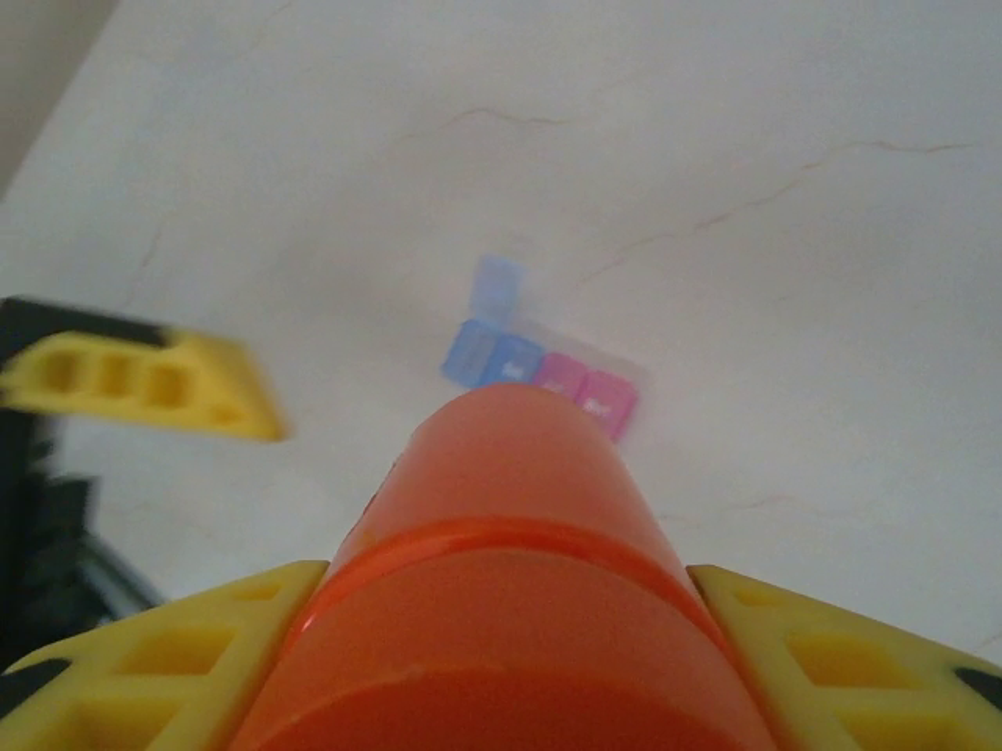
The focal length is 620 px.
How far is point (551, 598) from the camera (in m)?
0.056
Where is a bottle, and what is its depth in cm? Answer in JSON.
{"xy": [517, 579], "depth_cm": 5.8}
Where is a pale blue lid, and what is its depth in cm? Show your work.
Location: (497, 285)
Edges: (473, 287), (516, 295)
Apparent size = √((516 - 473)² + (295 - 287)²) = 44 px
Physical size ≈ 3.0 cm
Depth = focal length × physical size / apparent size = 620 × 3.0 / 44 = 42.3 cm
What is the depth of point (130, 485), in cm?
45.9
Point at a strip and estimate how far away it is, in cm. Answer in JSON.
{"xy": [540, 368], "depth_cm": 35.9}
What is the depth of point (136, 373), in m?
0.152
